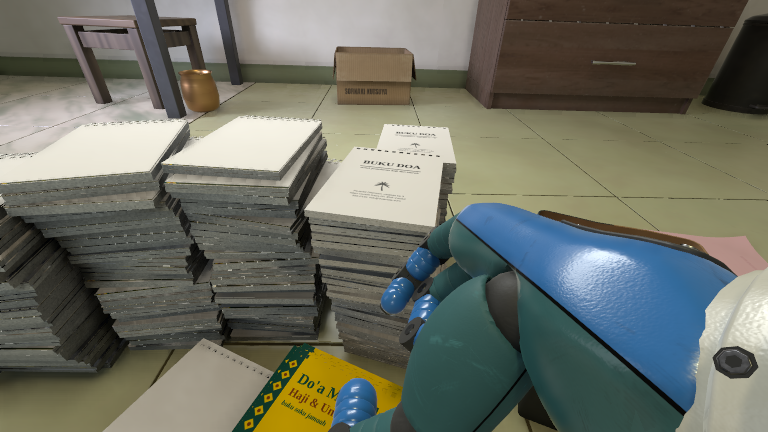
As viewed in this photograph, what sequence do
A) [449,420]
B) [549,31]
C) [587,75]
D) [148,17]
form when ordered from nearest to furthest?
[449,420]
[148,17]
[549,31]
[587,75]

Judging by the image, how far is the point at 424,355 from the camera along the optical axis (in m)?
0.087

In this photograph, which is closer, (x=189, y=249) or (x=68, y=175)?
(x=68, y=175)

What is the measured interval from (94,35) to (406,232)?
4.994 feet

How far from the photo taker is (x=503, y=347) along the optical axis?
76 millimetres

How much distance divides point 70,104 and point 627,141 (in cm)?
205.2

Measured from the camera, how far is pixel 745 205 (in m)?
0.746

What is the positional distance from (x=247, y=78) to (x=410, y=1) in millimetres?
907

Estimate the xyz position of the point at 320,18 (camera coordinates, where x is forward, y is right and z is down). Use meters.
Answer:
(1.591, -0.307, -0.956)

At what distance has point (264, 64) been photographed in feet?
5.543

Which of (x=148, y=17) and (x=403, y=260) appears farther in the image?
(x=148, y=17)

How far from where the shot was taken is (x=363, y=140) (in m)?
1.033

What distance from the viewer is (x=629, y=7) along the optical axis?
1.202 meters

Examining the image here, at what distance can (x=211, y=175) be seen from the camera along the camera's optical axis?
0.951ft

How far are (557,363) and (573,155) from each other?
1081mm

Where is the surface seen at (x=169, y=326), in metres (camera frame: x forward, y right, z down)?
(0.366, -0.239, 0.123)

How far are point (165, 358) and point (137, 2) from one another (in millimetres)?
1107

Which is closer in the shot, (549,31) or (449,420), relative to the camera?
(449,420)

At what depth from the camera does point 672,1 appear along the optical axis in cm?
119.4

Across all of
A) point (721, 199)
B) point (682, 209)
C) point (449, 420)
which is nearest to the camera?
point (449, 420)

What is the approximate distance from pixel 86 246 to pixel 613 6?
1635 mm

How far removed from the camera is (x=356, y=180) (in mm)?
316

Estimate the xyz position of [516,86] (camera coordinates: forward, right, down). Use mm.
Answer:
(1344, 542, -529)
